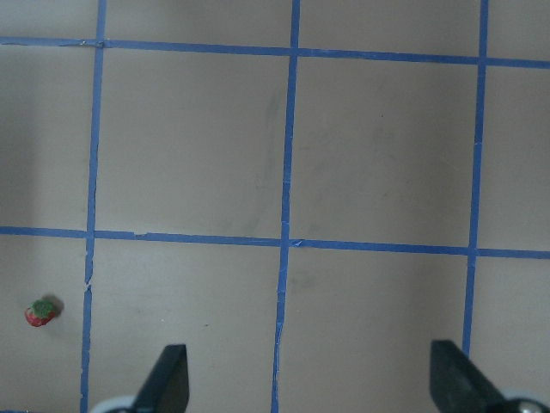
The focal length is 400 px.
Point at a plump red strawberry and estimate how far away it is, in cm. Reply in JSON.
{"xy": [39, 314], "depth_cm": 47.5}
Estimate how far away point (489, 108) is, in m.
0.498
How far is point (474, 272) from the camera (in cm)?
50.4
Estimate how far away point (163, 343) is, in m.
0.506
